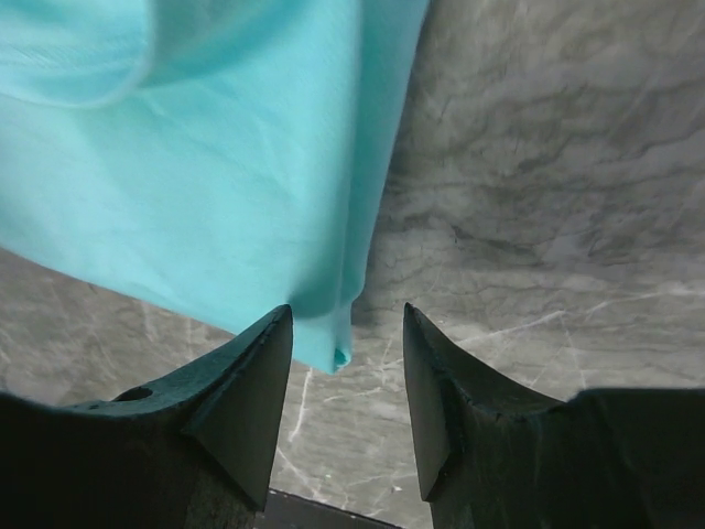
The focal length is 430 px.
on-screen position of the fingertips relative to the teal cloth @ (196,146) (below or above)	below
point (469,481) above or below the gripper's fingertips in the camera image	below
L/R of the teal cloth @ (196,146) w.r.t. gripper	left
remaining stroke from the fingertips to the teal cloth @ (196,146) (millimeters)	40
